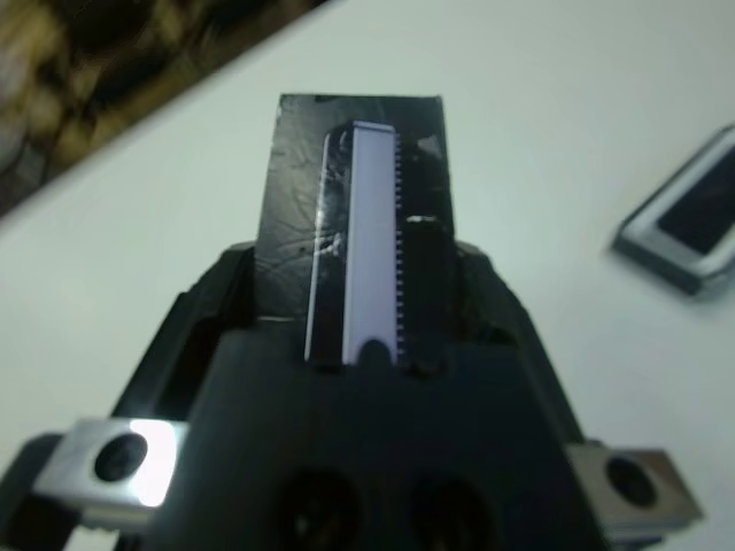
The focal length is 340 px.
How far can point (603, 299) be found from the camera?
0.18 metres

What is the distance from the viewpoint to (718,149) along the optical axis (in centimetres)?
18.5

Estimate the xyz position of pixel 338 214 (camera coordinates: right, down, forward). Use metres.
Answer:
(-0.003, -0.018, 0.094)

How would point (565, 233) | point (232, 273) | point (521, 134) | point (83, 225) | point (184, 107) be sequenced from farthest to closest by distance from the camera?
1. point (184, 107)
2. point (83, 225)
3. point (521, 134)
4. point (565, 233)
5. point (232, 273)

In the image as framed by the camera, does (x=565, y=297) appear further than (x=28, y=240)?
No

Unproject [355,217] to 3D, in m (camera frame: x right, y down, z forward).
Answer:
(0.001, -0.017, 0.094)

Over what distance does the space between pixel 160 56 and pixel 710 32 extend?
2.57 metres

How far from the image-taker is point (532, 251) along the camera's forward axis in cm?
21.0

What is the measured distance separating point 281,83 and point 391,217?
17.10 inches

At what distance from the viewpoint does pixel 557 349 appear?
0.579 ft

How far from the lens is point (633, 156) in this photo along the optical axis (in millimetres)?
221

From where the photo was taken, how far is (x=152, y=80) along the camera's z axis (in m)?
2.05

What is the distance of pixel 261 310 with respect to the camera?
86 millimetres

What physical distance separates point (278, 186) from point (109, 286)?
0.32 m

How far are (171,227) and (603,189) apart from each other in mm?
371

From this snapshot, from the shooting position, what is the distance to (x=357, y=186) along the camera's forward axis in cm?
9.7

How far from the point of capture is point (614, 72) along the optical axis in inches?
10.45

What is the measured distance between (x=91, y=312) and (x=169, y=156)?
0.22 metres

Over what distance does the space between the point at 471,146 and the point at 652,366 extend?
194mm

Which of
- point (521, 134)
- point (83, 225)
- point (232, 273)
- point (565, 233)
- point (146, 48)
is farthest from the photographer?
point (146, 48)

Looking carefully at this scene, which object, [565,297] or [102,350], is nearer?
[565,297]

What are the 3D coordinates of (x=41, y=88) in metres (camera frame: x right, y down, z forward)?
(-1.781, -1.094, 1.890)

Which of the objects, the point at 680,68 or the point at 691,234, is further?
the point at 680,68
